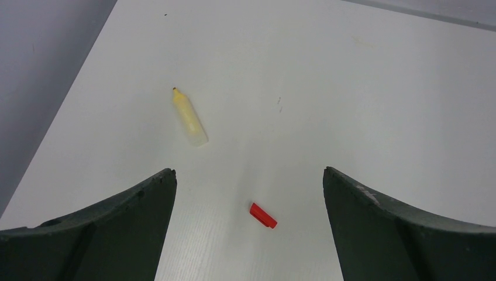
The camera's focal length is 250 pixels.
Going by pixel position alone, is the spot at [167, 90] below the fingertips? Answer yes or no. No.
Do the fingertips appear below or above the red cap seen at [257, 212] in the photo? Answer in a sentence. In the photo, the fingertips are above the red cap seen at [257, 212].
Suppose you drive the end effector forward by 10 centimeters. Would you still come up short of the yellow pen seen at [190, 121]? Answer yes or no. Yes
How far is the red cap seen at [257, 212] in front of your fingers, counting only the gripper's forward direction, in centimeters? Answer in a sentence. Along the gripper's pointing direction, the red cap seen at [257, 212] lies ahead of the fingertips by 6.1 centimeters.
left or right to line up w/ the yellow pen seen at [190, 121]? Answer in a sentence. Compared with the jaws, the yellow pen seen at [190, 121] is off to the left.
